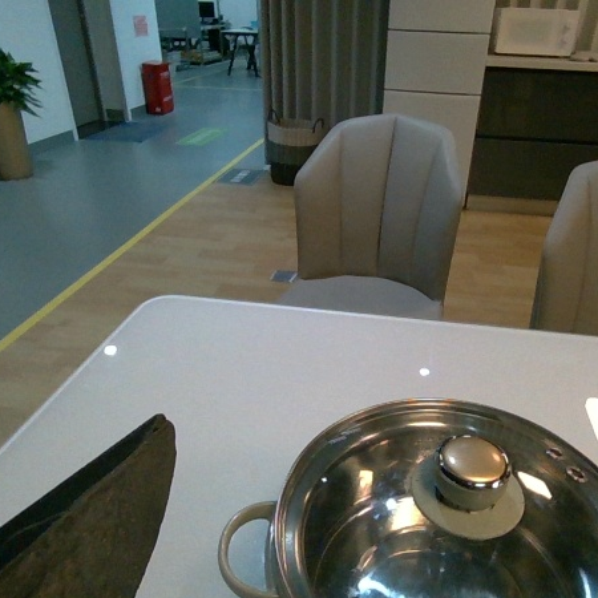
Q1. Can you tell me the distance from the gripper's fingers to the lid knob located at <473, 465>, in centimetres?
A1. 23.5

